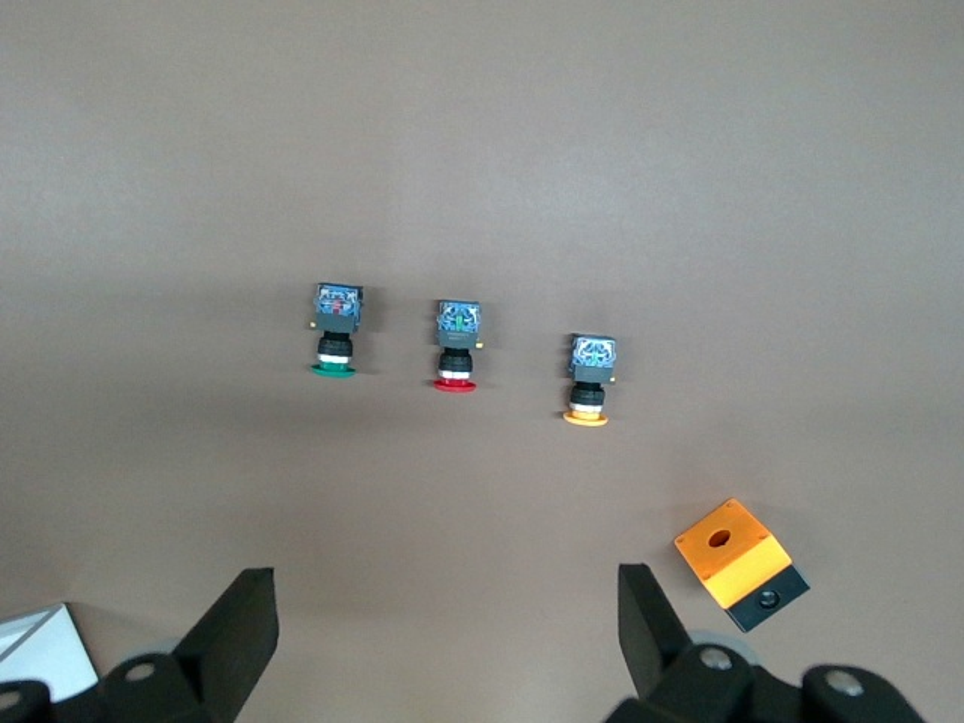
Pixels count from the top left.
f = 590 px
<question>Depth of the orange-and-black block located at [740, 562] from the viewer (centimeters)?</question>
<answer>48.7 centimeters</answer>
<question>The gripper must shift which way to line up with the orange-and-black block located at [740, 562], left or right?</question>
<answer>right</answer>
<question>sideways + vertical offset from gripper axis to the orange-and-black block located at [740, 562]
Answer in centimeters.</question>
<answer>right 22.8 centimeters; down 14.4 centimeters</answer>
